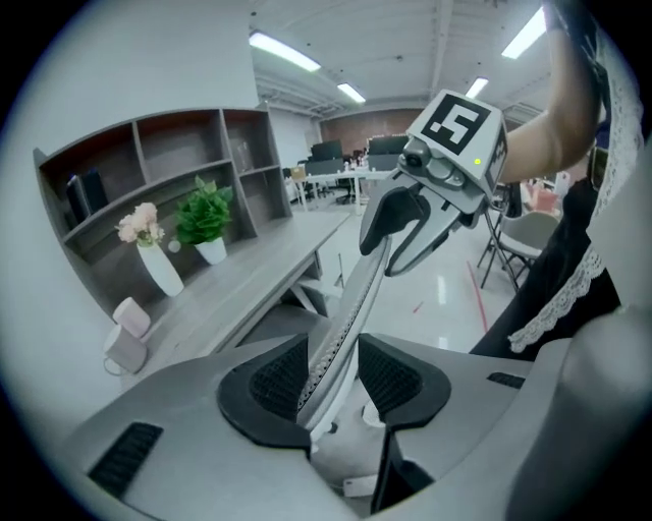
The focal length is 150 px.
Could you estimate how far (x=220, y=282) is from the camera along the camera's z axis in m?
0.41

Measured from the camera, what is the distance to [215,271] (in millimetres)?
459

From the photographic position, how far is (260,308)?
37.2 cm

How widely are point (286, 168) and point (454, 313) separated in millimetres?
3476

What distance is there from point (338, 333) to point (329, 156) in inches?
117.56

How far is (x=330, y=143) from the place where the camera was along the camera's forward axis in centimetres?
227.3

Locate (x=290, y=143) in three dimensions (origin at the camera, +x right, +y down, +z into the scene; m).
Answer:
(-1.093, -3.324, 3.694)

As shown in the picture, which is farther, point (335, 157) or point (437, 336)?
point (335, 157)

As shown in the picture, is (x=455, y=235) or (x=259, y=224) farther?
(x=455, y=235)

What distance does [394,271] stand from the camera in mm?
152

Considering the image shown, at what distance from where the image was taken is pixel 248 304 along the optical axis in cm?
32.6

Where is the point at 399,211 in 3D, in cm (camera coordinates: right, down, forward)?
(9.3, -6.6, 18.8)

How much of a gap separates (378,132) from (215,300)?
5521mm

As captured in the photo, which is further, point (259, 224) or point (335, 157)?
point (335, 157)

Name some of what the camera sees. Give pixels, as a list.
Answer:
- mesh-edged backrest [346,315]

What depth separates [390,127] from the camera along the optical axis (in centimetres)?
351.9

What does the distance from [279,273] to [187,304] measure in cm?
28.5

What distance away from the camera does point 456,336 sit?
2.538 ft
